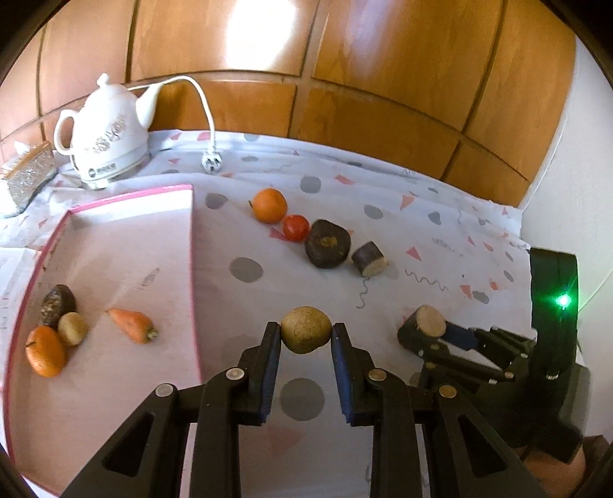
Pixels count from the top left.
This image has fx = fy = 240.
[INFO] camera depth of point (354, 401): 6.8cm.
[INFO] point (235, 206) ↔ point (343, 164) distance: 26.0cm.
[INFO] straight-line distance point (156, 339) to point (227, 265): 9.2cm.
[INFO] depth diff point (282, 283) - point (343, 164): -22.0cm.
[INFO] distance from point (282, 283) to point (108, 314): 15.7cm.
